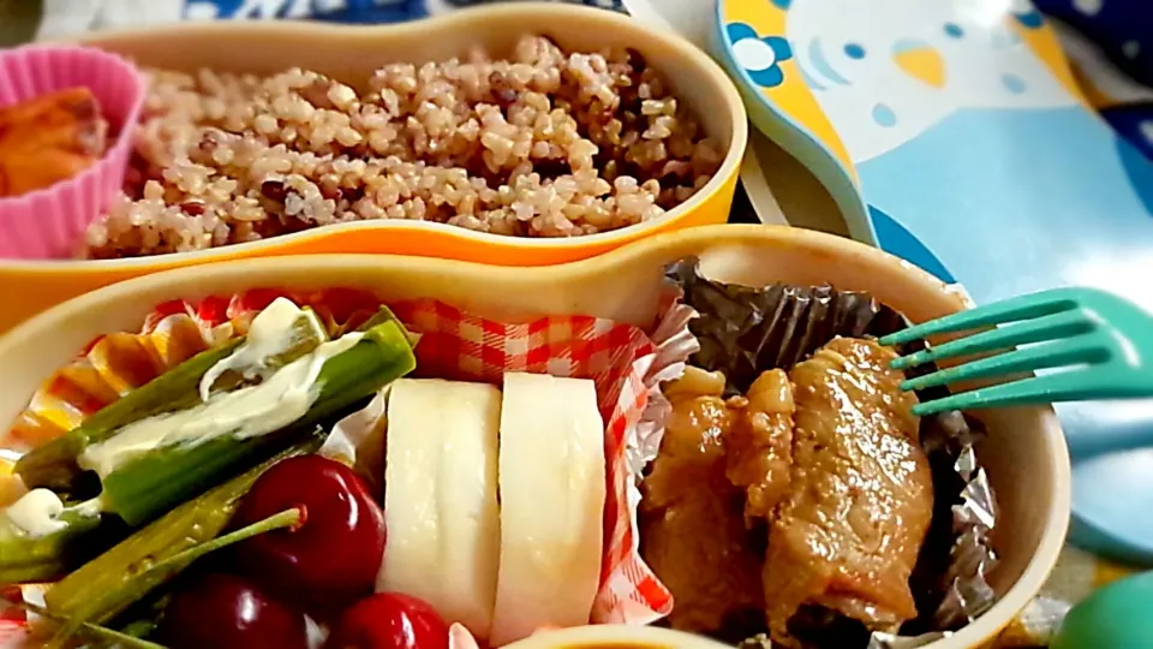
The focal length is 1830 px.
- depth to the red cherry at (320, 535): 0.26 metres.
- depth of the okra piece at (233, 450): 0.27 metres.
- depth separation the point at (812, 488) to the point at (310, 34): 0.07 metres.
